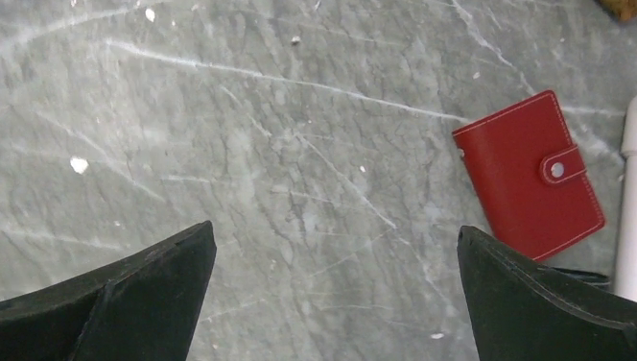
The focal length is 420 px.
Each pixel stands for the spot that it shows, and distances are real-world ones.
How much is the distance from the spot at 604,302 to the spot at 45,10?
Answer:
~33.0 centimetres
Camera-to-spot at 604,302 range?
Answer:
~7.5 centimetres
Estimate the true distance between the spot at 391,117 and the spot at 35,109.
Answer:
~23.0 centimetres
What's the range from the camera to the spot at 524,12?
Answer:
~29.8 centimetres
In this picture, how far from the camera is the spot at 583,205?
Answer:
~27.4 centimetres
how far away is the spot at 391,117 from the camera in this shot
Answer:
~28.9 centimetres
